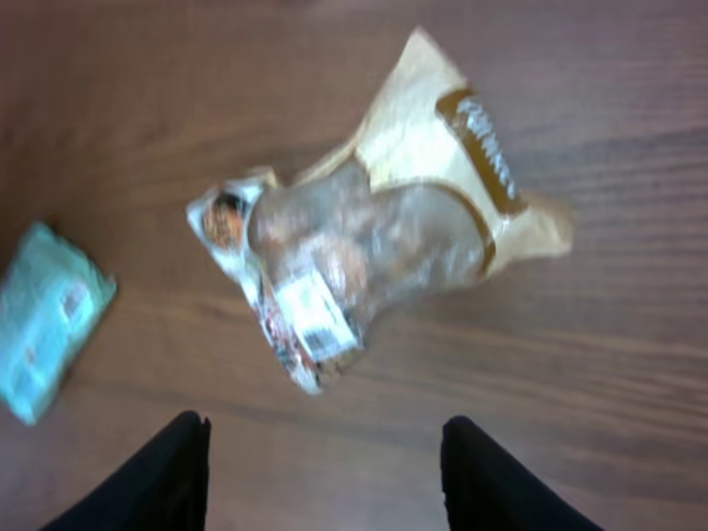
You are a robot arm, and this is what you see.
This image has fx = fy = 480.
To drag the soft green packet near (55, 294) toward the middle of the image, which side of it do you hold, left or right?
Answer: Right
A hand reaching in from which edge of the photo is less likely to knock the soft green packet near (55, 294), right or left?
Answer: Right
